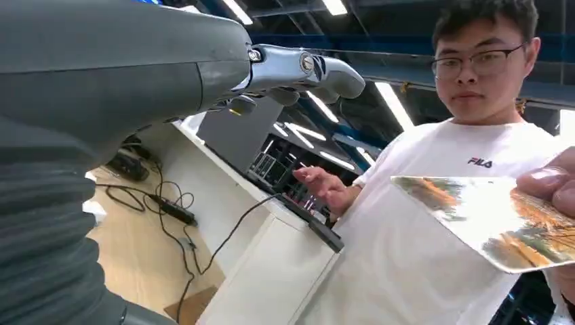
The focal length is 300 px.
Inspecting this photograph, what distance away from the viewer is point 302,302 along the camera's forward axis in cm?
55.3

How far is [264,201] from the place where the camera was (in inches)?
19.97
